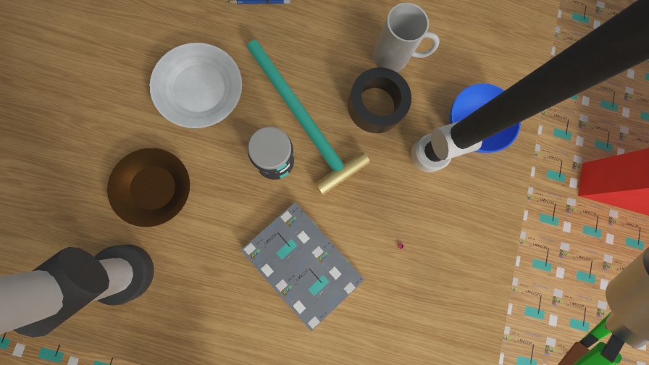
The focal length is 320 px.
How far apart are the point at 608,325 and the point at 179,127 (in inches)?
26.80

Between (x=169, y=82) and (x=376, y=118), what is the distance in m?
0.401

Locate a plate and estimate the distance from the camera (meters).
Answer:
[148, 187], 0.593 meters

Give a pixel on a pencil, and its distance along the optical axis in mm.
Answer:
(259, 1), 656 mm

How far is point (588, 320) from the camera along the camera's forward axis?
1.272 meters

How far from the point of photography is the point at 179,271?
0.581 m

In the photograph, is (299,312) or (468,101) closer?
(299,312)

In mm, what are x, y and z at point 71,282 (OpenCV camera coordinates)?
(-301, 119, 383)

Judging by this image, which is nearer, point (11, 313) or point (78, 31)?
point (11, 313)

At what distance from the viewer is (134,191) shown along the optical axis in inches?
23.24

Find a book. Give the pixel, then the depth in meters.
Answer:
[303, 266], 0.577 meters

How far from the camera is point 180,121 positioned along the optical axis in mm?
602

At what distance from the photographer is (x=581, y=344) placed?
414 millimetres

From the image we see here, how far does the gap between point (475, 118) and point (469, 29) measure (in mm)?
371

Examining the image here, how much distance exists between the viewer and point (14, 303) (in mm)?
319

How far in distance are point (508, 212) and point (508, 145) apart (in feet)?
0.449

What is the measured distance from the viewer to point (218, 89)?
0.628 meters

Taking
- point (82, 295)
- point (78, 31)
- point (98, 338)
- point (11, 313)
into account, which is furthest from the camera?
point (78, 31)

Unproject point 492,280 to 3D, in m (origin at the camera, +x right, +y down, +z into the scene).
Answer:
(0.323, 0.189, 0.619)

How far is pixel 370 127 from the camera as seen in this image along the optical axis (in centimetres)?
61.2
